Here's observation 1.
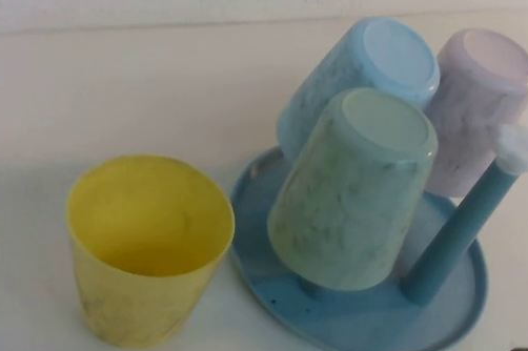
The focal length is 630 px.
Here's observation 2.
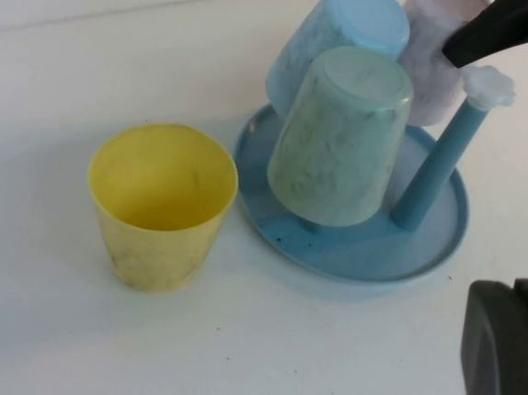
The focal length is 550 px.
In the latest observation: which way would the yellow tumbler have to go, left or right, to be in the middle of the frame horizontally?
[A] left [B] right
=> B
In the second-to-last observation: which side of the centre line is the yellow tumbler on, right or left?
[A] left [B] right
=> A
